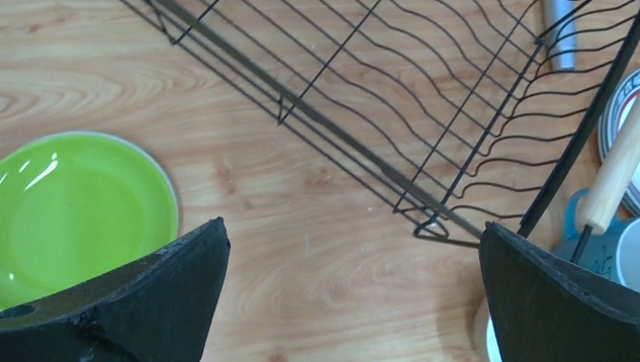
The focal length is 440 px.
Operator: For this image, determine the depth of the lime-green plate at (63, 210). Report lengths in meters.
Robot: 0.375
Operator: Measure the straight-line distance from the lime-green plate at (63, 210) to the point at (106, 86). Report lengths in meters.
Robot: 0.115
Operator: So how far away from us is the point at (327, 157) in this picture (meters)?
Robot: 0.429
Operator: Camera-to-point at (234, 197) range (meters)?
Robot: 0.408
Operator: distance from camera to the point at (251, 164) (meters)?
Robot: 0.416
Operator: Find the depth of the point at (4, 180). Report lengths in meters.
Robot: 0.362
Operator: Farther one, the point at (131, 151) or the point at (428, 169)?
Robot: point at (428, 169)
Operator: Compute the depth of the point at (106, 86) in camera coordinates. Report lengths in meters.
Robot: 0.405
